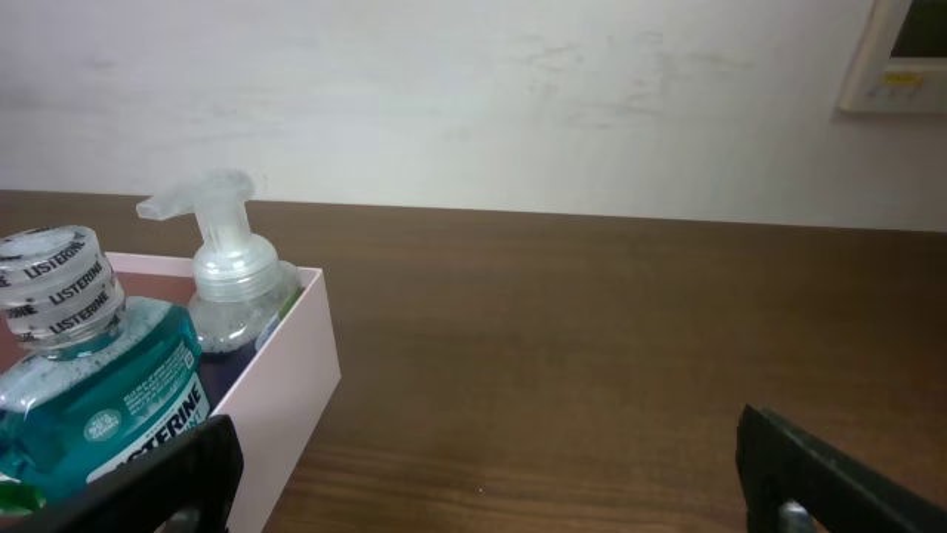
how far left-right is the teal mouthwash bottle located at column 104, row 394 relative to the hand
(in millimetres)
Left 129 mm.
After a 80 mm push forward along its pointing axis, is the end effector still shy of the teal mouthwash bottle located at column 104, row 394?
No.
